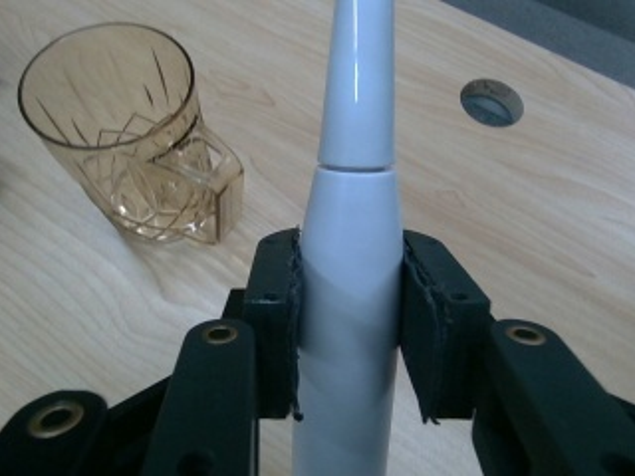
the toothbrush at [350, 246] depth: 0.085 metres.
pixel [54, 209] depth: 0.274 metres.
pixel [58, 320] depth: 0.242 metres.
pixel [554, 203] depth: 0.301 metres.
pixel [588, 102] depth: 0.344 metres.
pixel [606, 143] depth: 0.327 metres.
